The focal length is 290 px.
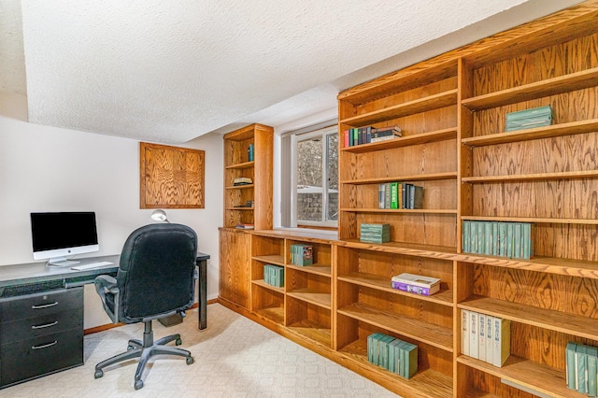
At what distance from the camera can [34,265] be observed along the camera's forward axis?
2.58 metres

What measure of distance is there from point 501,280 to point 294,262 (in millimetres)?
1713

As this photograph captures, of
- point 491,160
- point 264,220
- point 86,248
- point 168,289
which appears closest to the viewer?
point 491,160

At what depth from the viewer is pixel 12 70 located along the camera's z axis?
220cm

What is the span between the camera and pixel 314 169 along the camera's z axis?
352 centimetres

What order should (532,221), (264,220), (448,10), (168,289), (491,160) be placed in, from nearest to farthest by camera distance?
(448,10)
(532,221)
(491,160)
(168,289)
(264,220)

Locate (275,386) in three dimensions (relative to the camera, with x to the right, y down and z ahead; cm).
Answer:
(-17, 133, 209)

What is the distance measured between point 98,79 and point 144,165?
1.68m

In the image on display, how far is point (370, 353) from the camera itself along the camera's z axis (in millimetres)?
2199

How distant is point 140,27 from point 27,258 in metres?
2.63

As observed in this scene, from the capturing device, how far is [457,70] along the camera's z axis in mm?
1910

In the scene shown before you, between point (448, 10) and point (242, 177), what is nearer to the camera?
point (448, 10)

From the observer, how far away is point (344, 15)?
4.02 ft

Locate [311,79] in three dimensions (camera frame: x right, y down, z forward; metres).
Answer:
(0.08, -0.76, 1.87)

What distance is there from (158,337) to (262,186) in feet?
6.23

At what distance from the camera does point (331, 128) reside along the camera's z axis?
3.21m

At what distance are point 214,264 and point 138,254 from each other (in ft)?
6.45

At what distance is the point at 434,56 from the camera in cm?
191

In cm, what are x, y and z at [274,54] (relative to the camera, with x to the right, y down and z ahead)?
(-13, -76, 154)

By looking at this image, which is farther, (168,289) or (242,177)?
(242,177)

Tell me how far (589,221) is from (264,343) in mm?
2489

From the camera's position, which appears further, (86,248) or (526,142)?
(86,248)

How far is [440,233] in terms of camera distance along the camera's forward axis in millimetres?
2117
